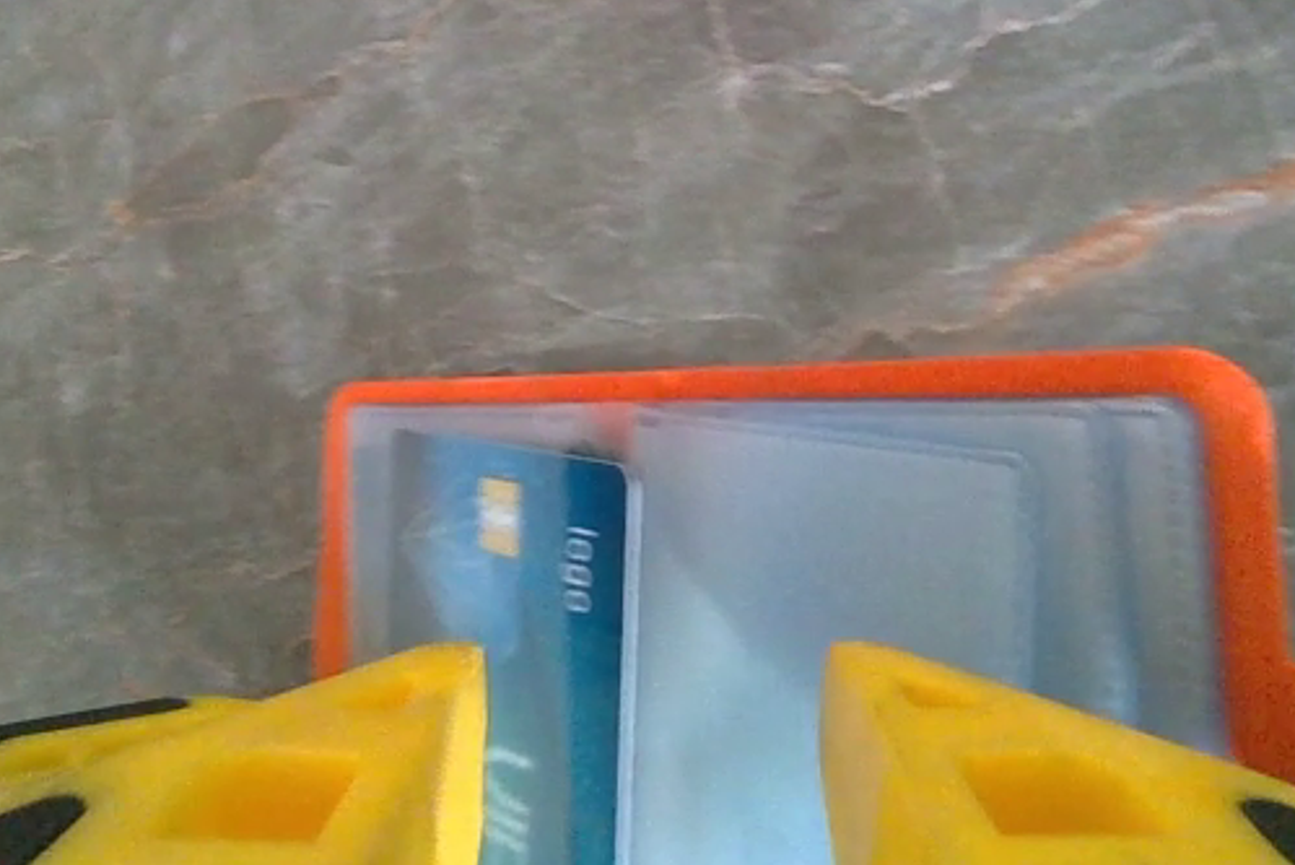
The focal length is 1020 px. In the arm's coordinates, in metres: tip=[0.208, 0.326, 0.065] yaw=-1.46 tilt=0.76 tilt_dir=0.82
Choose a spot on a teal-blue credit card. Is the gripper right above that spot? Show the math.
Teal-blue credit card: pixel (507, 528)
Going straight down, the gripper lands at: (841, 608)
Gap right in the picture ≈ -0.052 m
Gap up in the picture ≈ 0.008 m
Picture right, in the arm's axes = (cos(yaw), sin(yaw)) = (cos(-1.46), sin(-1.46)) = (0.111, -0.994)
Picture up, in the arm's axes = (-sin(yaw), cos(yaw)) = (0.994, 0.111)
Move = gap right * picture right + gap up * picture up = -0.052 * (0.111, -0.994) + 0.008 * (0.994, 0.111) = (0.002, 0.053) m
Target = tip + move = (0.208, 0.326) + (0.002, 0.053) = (0.210, 0.379) m
Distance to move = sqrt(0.002^2 + 0.053^2) = 0.053 m
Lined up (within 0.02 m)? 0.053 >= 0.02, so no
